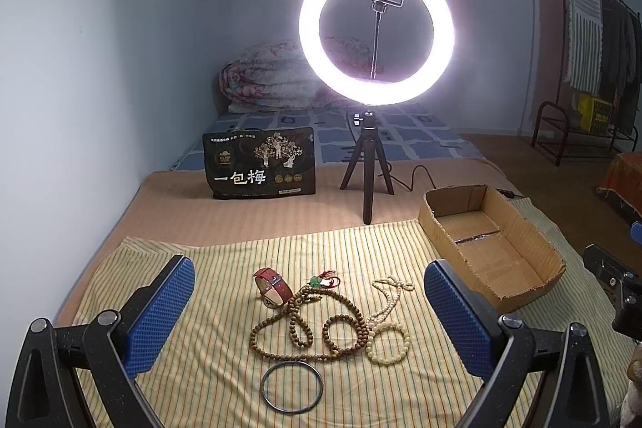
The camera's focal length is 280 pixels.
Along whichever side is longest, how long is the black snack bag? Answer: 23.5 centimetres
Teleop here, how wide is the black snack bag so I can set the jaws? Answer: 14.7 centimetres
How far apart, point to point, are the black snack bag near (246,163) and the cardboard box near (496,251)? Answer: 52.2 centimetres
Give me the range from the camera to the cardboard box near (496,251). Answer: 40.3 centimetres
